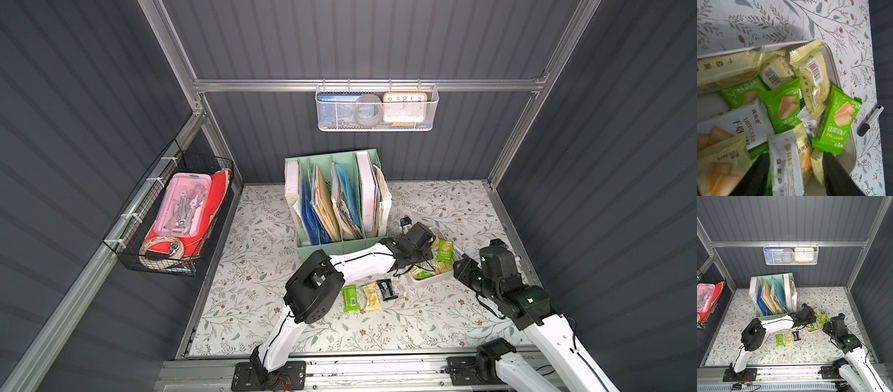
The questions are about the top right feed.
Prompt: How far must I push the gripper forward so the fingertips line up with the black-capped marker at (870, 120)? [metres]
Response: The black-capped marker at (870, 120) is 0.18 m ahead.

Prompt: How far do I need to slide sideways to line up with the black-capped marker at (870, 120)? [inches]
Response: Probably 8 in to the right.

